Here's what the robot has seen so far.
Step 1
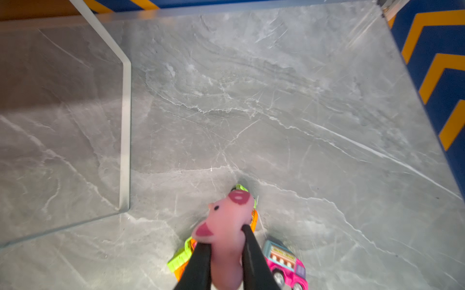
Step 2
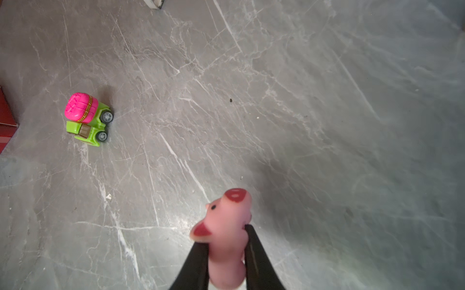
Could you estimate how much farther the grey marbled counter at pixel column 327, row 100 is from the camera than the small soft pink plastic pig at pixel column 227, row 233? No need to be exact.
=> Something like 6 centimeters.
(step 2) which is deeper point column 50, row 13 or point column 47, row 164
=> Point column 50, row 13, it's more distant.
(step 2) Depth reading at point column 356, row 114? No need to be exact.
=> It's roughly 13 centimeters from the lens.
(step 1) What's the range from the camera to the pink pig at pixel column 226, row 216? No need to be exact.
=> That's 8 centimeters.
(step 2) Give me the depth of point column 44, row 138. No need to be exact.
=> Roughly 23 centimeters from the viewpoint.
